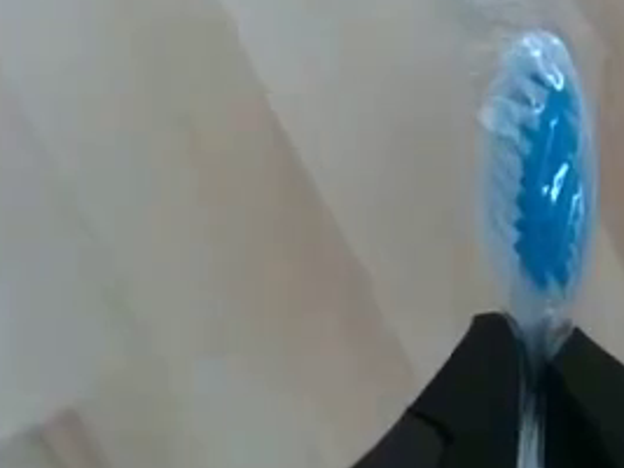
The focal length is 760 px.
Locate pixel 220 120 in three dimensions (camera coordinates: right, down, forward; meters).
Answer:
(-0.016, -0.021, 0.144)

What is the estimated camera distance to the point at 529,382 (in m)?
0.086

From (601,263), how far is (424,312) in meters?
0.034

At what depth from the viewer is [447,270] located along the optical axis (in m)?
0.139

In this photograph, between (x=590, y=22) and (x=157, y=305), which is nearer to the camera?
(x=590, y=22)

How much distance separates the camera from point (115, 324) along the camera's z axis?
15.7 cm

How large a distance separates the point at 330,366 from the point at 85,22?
7.8 cm

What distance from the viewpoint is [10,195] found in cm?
15.7

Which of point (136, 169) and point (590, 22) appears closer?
point (590, 22)

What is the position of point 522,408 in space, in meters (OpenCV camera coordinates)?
(0.025, 0.020, 0.086)

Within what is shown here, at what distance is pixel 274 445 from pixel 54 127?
0.241 feet

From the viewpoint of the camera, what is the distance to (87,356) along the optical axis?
0.523 feet

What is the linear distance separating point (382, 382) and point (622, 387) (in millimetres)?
73

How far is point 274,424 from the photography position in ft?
0.502

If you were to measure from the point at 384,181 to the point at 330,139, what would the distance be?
1.2 cm

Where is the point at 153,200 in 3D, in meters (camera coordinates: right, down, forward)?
(-0.029, -0.006, 0.150)

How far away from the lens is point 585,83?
5.02 inches

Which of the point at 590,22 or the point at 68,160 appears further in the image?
the point at 68,160

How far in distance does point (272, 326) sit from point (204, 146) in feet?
0.119

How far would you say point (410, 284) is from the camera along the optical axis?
14.2cm

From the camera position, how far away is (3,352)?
6.43 inches
